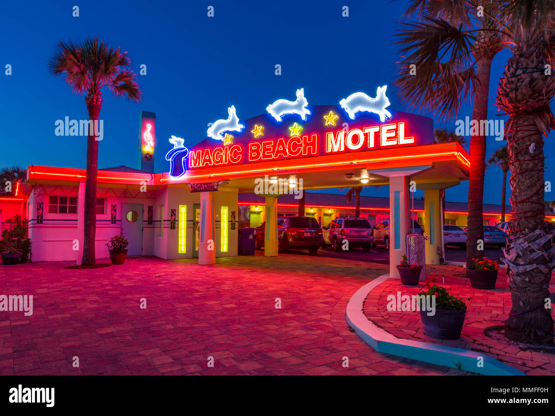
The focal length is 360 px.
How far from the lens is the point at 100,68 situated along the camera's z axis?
12.2m

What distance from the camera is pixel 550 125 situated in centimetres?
495

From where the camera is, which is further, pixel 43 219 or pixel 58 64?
pixel 43 219

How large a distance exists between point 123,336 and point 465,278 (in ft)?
29.8

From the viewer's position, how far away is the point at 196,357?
174 inches

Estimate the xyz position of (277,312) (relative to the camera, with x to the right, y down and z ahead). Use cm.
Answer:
(1, 196, 663)

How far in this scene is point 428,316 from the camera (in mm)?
4810

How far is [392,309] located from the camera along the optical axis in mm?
6458

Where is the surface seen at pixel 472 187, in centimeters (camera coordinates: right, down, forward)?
(562, -59, 1024)

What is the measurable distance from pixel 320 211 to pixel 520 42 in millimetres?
31633

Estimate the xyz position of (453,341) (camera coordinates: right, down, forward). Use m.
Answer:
(2.33, 1.76, 4.68)

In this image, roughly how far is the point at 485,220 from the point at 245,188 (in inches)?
1499

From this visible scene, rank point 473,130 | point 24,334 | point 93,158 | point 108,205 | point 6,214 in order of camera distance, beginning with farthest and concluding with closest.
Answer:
point 6,214 > point 108,205 > point 93,158 > point 473,130 > point 24,334

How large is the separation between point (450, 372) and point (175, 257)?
42.7ft

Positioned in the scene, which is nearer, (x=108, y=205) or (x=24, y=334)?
(x=24, y=334)

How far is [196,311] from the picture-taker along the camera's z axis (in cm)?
676

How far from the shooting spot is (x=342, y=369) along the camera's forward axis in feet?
13.2

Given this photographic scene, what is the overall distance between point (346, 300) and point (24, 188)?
57.4 feet

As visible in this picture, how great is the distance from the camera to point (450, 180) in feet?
40.7

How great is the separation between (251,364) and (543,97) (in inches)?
199

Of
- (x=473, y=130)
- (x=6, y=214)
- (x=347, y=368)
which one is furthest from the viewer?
(x=6, y=214)

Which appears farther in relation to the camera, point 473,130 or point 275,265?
point 275,265

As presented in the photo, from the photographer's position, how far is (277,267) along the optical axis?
1304cm
